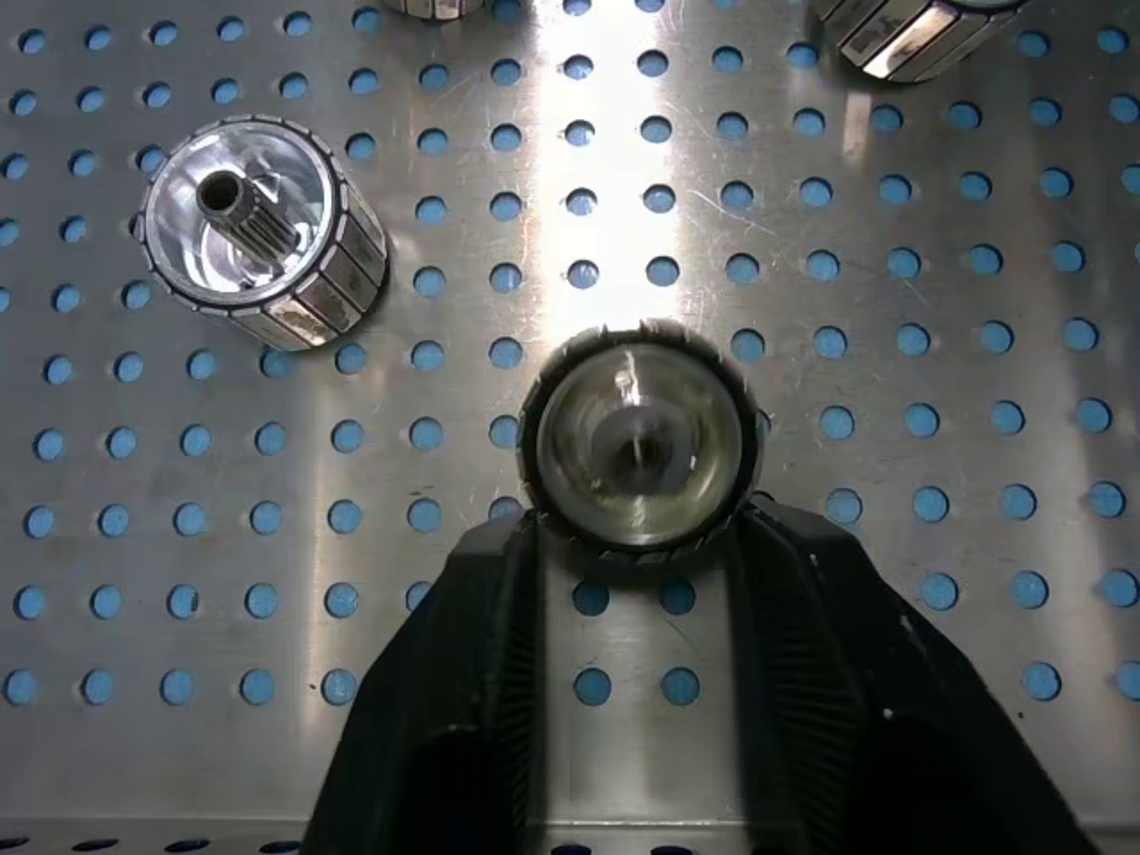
From where the picture was taken, the metal roller seen at [259, 236] is about 0.111 m away.
The estimated width of the metal roller seen at [259, 236] is 0.034 m.
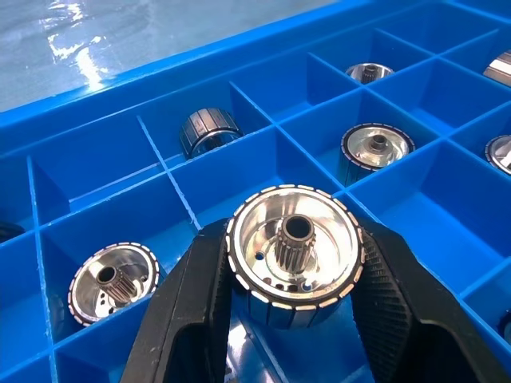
From where the picture was taken, the metal roller seen at [295, 243] is about 0.077 m away.
